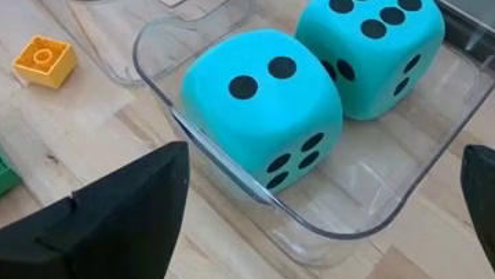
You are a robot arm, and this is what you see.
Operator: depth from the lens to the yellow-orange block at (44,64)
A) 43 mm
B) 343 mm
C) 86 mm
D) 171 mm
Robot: B)
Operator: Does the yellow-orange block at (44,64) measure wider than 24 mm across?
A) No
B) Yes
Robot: B)
